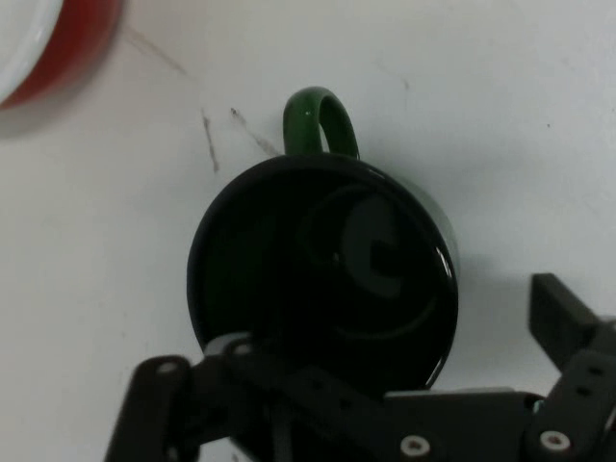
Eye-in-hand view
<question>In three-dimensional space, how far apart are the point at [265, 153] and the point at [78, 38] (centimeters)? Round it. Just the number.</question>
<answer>10</answer>
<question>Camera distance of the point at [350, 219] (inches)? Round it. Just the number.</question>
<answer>10</answer>
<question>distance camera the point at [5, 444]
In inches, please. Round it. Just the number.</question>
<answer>14</answer>
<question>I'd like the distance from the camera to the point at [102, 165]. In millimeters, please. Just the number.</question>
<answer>319</answer>
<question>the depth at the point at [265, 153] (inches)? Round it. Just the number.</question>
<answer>11</answer>
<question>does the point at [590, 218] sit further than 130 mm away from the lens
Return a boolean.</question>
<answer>true</answer>
